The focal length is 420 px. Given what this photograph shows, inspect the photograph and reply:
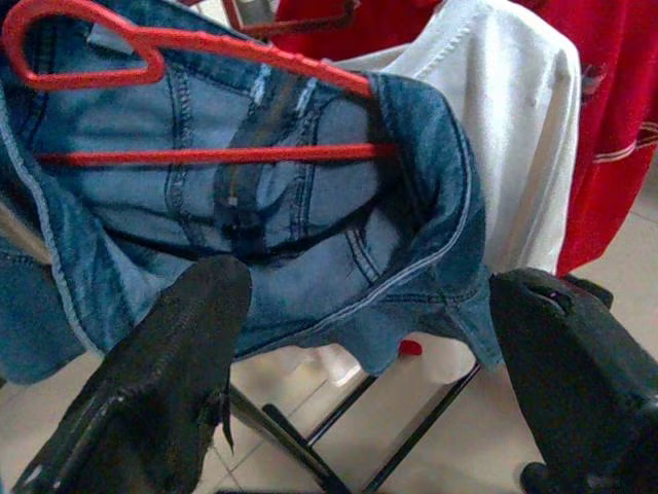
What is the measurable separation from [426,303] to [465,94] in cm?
14.0

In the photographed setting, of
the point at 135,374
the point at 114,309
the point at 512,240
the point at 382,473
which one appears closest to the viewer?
the point at 135,374

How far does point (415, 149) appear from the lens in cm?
19.9

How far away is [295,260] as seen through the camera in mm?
265

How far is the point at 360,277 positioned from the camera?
250 millimetres

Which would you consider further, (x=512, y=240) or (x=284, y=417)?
(x=284, y=417)

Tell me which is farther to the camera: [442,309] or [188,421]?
[442,309]

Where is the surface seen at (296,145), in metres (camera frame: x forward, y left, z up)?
(0.236, 0.019, 0.057)

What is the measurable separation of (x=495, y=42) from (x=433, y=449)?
2.553ft

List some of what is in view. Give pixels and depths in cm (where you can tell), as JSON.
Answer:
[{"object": "hanger", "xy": [217, 156]}, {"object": "denim", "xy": [309, 248], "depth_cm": 26.4}]

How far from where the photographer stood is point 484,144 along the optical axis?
0.954 feet

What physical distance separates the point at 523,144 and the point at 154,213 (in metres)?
0.25

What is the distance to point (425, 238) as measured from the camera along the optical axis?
0.21 meters

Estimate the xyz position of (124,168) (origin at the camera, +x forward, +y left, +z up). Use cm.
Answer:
(24.4, 12.1, 4.6)

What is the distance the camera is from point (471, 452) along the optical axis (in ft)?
2.63

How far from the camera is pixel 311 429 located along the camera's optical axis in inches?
34.80

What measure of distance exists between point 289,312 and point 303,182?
0.08 meters

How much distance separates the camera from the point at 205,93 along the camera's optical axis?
241mm
